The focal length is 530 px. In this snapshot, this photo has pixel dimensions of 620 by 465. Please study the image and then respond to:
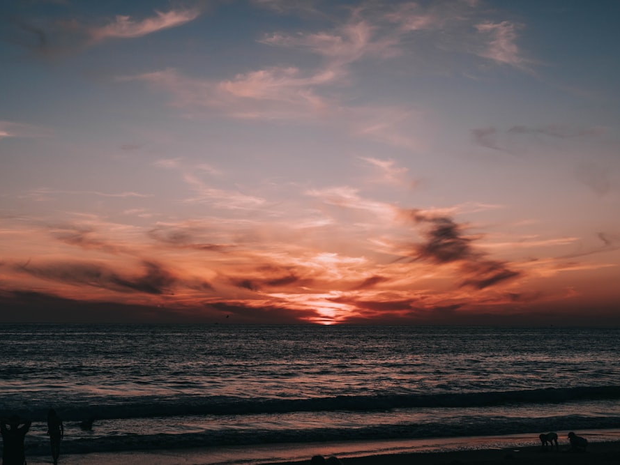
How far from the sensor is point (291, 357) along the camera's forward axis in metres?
77.4

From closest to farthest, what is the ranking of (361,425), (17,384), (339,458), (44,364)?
(339,458), (361,425), (17,384), (44,364)

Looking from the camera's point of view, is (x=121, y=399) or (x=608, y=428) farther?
(x=121, y=399)

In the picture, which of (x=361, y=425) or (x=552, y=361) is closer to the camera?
(x=361, y=425)

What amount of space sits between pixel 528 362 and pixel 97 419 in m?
56.6

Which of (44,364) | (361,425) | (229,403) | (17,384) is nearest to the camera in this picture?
(361,425)

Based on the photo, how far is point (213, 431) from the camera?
81.7ft

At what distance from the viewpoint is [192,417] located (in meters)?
29.0

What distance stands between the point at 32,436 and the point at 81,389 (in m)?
18.3

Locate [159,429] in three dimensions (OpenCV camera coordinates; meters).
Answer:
(-7.19, 9.40, 25.26)

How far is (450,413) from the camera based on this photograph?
3049 cm

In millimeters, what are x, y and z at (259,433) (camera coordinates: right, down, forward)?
(-2309, 9232, 24357)

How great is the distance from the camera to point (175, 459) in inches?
770

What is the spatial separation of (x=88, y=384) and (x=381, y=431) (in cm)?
2762

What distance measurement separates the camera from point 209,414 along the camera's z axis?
29966 mm

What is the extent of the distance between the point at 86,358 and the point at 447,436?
57.1 meters

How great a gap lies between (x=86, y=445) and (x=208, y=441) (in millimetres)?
4868

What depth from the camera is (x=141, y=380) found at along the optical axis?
45.5 m

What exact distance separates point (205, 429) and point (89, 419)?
549 cm

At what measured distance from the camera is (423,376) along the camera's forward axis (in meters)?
51.0

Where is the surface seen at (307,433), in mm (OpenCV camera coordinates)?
(-99, 9187, 24184)

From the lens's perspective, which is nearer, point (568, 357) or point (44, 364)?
point (44, 364)

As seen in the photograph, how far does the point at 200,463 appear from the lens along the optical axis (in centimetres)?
1871
